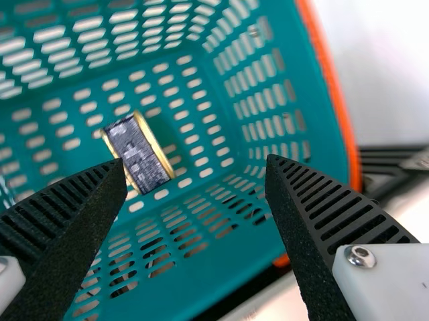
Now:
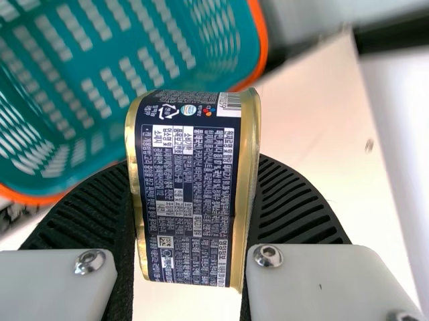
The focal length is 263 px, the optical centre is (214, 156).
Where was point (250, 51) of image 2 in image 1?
[331, 169]
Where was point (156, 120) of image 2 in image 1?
moved
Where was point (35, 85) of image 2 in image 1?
[22, 176]
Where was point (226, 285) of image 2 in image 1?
moved
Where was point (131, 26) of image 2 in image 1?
[161, 112]
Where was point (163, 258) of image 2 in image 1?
moved
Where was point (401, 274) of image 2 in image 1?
out of view
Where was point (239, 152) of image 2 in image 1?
moved
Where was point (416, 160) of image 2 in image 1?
out of view
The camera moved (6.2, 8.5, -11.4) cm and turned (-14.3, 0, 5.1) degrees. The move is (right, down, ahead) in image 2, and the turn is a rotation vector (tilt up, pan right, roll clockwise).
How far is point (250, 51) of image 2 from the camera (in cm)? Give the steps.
In image 1: (331, 169)
Lens distortion: small
With the camera's turn undone = (331, 169) rotated by (14.3, 0, -5.1) degrees = (332, 92)
Shift in x = 332 - 250 = 82 px
Pixels from centre = 332 - 214 = 118 px
Depth = (focal length · move right - pixels from centre · move ahead) / shift = (263 · 6.2 - 118 · (-11.4)) / 82 = (1630.6 - (-1345.2)) / 82 = 2975.8 / 82 = 36.3 cm
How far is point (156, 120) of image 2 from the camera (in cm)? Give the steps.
In image 1: it moved, so can't triangulate
Estimated depth ≈ 9.2 cm
